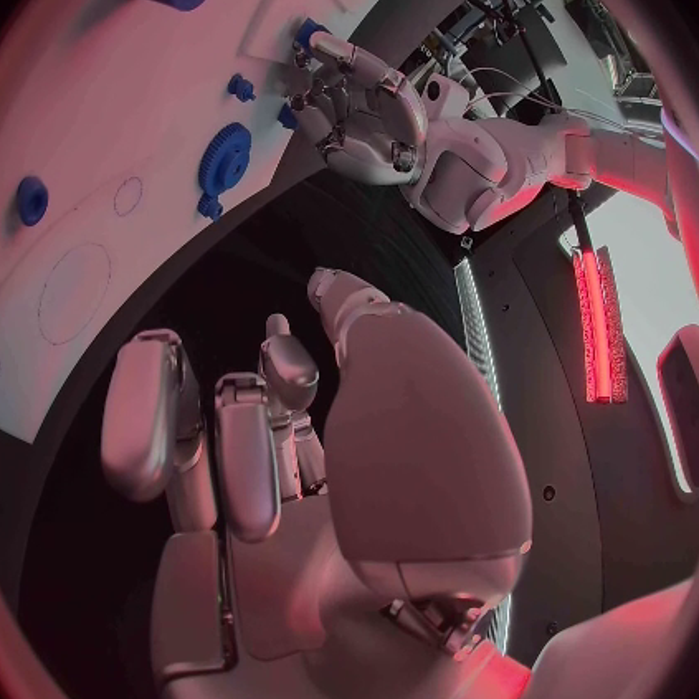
Operator: The spot at x=258, y=177 is it farther from camera than the spot at x=179, y=164? Reply YES or NO.
Robot: YES
Operator: What's the distance between the spot at x=179, y=164 and the spot at x=299, y=174 in mm? No need to be exact. Reply in plain English.
Robot: About 411 mm apart.
Operator: The spot at x=299, y=174 or the spot at x=237, y=161, which one's closer? Reply in plain English.
Robot: The spot at x=237, y=161 is closer to the camera.
